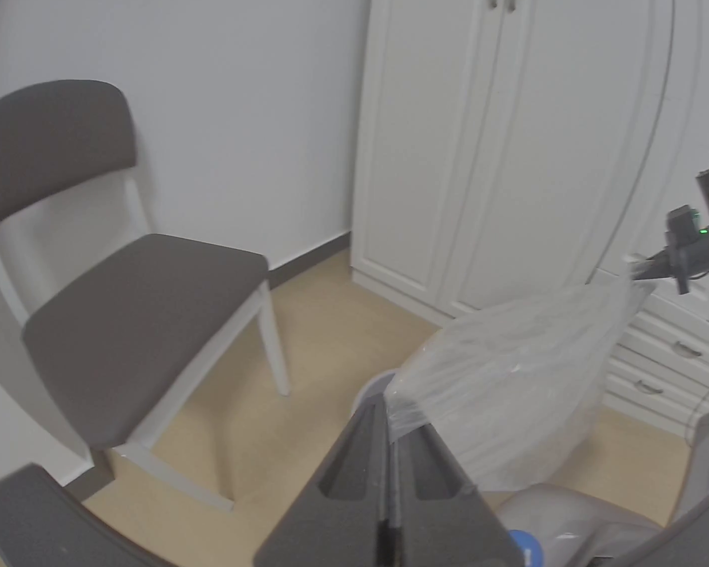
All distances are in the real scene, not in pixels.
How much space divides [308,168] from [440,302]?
70.9 cm

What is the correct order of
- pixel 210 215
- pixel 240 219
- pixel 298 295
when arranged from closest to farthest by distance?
pixel 210 215 → pixel 240 219 → pixel 298 295

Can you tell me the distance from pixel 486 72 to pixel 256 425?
106.4cm

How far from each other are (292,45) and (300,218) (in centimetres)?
63.6

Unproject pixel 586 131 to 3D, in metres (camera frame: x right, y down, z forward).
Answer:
(0.505, -0.332, 0.375)

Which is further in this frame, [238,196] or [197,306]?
[238,196]

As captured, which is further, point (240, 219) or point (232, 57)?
point (240, 219)

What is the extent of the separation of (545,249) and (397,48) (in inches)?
27.45

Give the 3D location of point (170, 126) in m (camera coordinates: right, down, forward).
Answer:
(-0.481, -0.383, 0.521)

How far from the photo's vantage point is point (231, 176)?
2.391ft

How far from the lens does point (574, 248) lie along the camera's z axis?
1.666 ft

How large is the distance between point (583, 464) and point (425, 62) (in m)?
1.216

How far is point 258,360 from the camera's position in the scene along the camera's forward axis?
0.800 metres

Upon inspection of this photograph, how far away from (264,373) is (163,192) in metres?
0.588

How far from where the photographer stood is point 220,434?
1.954 ft

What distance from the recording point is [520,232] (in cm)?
59.0

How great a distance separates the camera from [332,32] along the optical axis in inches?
26.97

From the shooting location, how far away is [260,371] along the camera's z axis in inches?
30.22

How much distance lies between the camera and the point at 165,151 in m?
0.544

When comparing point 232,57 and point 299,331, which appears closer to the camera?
point 232,57

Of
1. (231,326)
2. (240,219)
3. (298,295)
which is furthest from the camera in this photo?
(298,295)

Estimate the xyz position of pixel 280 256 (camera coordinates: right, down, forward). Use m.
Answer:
(-0.303, -0.109, 1.052)

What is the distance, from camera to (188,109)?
0.534 metres
